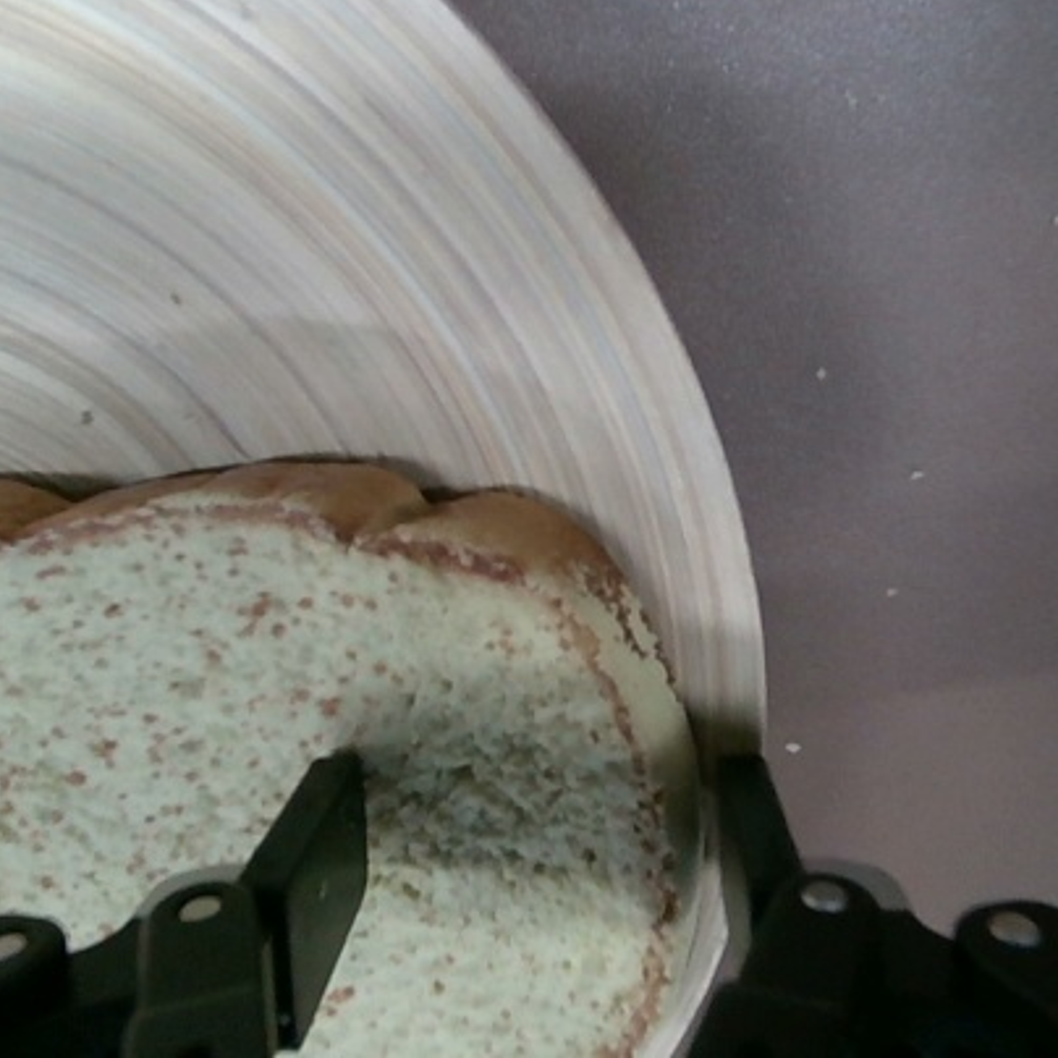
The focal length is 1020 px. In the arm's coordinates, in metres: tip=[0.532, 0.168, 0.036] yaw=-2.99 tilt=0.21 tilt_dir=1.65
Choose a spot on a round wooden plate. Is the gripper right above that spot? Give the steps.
Round wooden plate: pixel (153, 182)
Going straight down, the gripper lands at: (536, 802)
Error right in the picture ≈ -0.053 m
Error up in the picture ≈ 0.097 m
Picture right, in the arm's axes = (cos(yaw), sin(yaw)) = (cos(-2.99), sin(-2.99)) = (-0.989, -0.151)
Picture up, in the arm's axes = (-sin(yaw), cos(yaw)) = (0.151, -0.989)
Move = error right × picture right + error up × picture up = -0.053 × (-0.989, -0.151) + 0.097 × (0.151, -0.989) = (0.067, -0.088) m
New position = tip + move = (0.532, 0.168) + (0.067, -0.088) = (0.599, 0.080) m
Distance to move = √(0.067² + (-0.088)²) = 0.111 m
Lined up (within 0.02 m)? 0.111 ≥ 0.02, so no
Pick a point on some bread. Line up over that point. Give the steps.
Bread: pixel (87, 692)
Going straight down, the gripper lands at: (536, 802)
Error right in the picture ≈ -0.071 m
Error up in the picture ≈ 0.020 m
Picture right, in the arm's axes = (cos(yaw), sin(yaw)) = (cos(-2.99), sin(-2.99)) = (-0.989, -0.151)
Picture up, in the arm's axes = (-sin(yaw), cos(yaw)) = (0.151, -0.989)
Move = error right × picture right + error up × picture up = -0.071 × (-0.989, -0.151) + 0.020 × (0.151, -0.989) = (0.073, -0.009) m
New position = tip + move = (0.532, 0.168) + (0.073, -0.009) = (0.605, 0.159) m
Distance to move = √(0.073² + (-0.009)²) = 0.074 m
Lined up before the move (within 0.02 m)? 0.074 ≥ 0.02, so no
